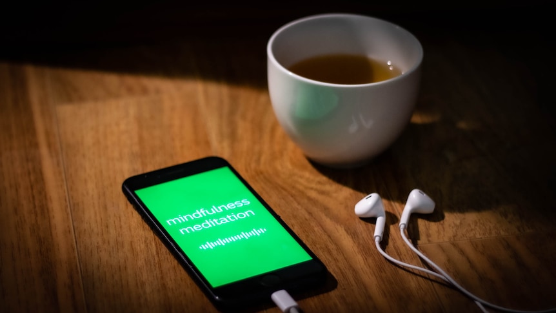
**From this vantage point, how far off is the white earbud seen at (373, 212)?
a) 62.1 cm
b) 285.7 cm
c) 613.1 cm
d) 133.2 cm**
a) 62.1 cm

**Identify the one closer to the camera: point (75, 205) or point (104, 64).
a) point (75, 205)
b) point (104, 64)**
a) point (75, 205)

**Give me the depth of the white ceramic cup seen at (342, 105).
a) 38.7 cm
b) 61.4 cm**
b) 61.4 cm

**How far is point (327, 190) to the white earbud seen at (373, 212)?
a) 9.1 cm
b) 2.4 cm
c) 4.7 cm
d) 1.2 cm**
c) 4.7 cm

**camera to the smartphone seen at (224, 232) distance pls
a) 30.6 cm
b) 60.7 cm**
b) 60.7 cm

